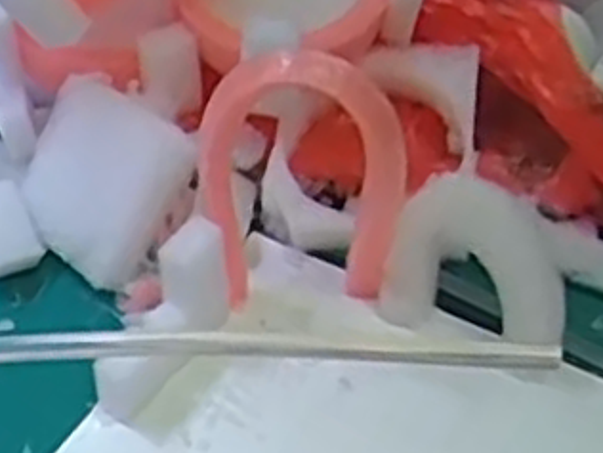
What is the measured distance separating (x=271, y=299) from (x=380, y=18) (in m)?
0.14

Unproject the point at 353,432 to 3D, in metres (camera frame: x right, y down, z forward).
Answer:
(0.021, 0.081, 0.467)

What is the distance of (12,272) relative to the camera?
0.53m

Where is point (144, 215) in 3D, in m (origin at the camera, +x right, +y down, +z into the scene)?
(-0.069, -0.005, 0.515)

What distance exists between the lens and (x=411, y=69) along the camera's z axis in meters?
0.56

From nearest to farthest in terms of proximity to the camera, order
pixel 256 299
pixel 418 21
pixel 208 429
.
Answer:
1. pixel 208 429
2. pixel 256 299
3. pixel 418 21

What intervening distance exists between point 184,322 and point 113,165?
0.08 m

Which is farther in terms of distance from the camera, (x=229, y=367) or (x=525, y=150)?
(x=525, y=150)

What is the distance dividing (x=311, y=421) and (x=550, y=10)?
250mm

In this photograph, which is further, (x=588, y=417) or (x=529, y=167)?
(x=529, y=167)

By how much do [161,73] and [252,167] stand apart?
62mm

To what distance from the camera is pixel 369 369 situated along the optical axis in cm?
48.3

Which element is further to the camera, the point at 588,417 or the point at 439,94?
the point at 439,94

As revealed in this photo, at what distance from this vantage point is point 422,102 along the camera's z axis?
0.56m

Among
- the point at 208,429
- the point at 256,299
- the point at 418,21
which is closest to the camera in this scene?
the point at 208,429

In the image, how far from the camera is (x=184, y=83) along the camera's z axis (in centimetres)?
54.4

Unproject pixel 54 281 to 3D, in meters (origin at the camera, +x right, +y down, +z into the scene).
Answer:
(-0.111, 0.025, 0.526)

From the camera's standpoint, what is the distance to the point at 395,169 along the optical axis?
0.45 meters

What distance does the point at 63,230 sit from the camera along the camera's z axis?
527 mm

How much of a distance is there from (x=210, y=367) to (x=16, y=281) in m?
0.11

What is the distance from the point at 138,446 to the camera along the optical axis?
456 mm

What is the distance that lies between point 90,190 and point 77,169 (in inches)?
0.48

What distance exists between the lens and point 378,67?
559 mm
